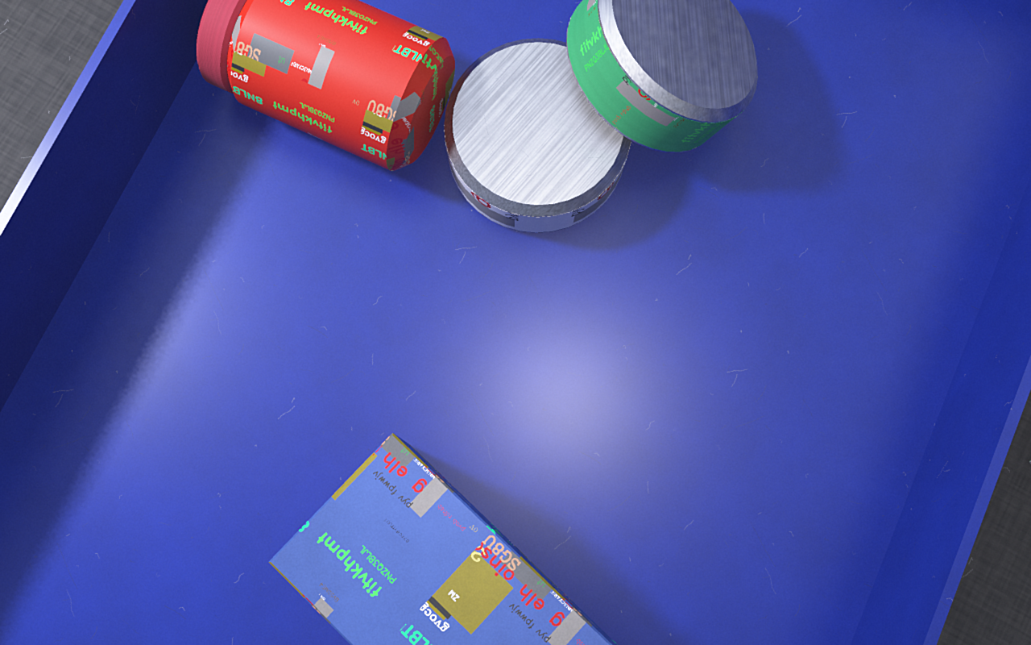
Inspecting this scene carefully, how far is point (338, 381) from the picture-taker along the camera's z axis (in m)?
0.469

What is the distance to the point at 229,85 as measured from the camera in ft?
1.509

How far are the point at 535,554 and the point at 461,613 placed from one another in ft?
0.267

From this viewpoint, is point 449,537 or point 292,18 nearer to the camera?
point 449,537

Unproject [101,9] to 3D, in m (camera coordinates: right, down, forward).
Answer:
(-0.206, -0.156, 0.506)

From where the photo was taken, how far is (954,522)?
40.0 cm

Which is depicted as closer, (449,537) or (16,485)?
(449,537)

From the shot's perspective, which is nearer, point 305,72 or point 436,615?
point 436,615

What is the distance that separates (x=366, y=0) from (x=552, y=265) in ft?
0.535

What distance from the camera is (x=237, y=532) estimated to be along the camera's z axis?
45.6cm

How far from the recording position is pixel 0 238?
408 millimetres

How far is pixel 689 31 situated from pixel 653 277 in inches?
4.42

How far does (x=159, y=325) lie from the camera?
0.473 metres

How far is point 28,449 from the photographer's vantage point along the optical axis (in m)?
0.462

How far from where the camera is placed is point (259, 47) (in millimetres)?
434

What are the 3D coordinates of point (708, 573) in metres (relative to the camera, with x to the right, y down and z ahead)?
(0.086, 0.112, 0.454)

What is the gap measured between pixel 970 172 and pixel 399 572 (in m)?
0.328
